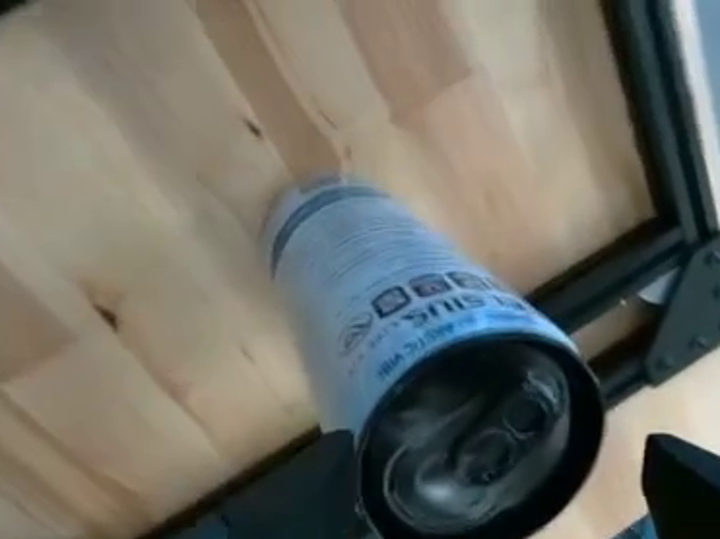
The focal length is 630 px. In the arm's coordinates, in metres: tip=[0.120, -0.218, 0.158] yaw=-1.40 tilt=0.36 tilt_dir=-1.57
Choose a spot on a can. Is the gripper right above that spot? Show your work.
Can: at (455, 384)
Going straight down, the gripper lands at: (477, 408)
Gap right in the image ~ -0.005 m
Gap up in the image ~ 0.007 m
Image right, in the arm's axes = (cos(yaw), sin(yaw)) = (cos(-1.40), sin(-1.40)) = (0.170, -0.985)
Image up, in the arm's axes = (-sin(yaw), cos(yaw)) = (0.985, 0.170)
Move = gap right * image right + gap up * image up = -0.005 * (0.170, -0.985) + 0.007 * (0.985, 0.170) = (0.006, 0.006) m
Goal = tip + move = (0.120, -0.218) + (0.006, 0.006) = (0.126, -0.212) m
Length of the move = sqrt(0.006**2 + 0.006**2) = 0.008 m
Lined up (within 0.02 m)? 0.008 < 0.02, so yes
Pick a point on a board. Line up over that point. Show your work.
Board: at (66, 148)
Going straight down, the gripper lands at: (477, 408)
Gap right in the image ~ -0.089 m
Gap up in the image ~ 0.039 m
Image right, in the arm's axes = (cos(yaw), sin(yaw)) = (cos(-1.40), sin(-1.40)) = (0.170, -0.985)
Image up, in the arm's axes = (-sin(yaw), cos(yaw)) = (0.985, 0.170)
Move = gap right * image right + gap up * image up = -0.089 * (0.170, -0.985) + 0.039 * (0.985, 0.170) = (0.023, 0.094) m
Goal = tip + move = (0.120, -0.218) + (0.023, 0.094) = (0.143, -0.124) m
Length of the move = sqrt(0.023**2 + 0.094**2) = 0.097 m
Lined up before moving (within 0.02 m)? 0.097 >= 0.02, so no
